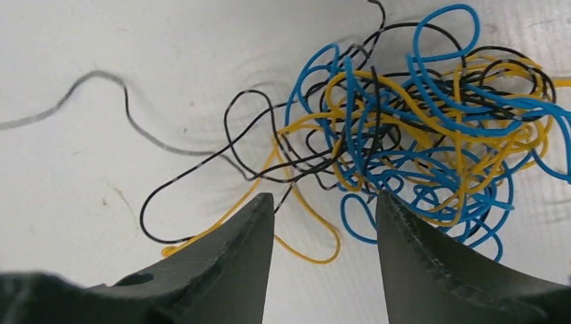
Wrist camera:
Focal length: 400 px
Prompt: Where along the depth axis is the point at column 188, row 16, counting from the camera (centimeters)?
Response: 21.5 cm.

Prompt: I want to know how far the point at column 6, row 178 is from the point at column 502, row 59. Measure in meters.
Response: 0.333 m.

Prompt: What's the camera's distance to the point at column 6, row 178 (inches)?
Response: 12.2 in.

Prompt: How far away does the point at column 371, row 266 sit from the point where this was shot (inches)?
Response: 8.7 in.

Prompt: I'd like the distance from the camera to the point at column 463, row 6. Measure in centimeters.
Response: 16.3 cm.

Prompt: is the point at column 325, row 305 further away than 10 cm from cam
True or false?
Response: True.

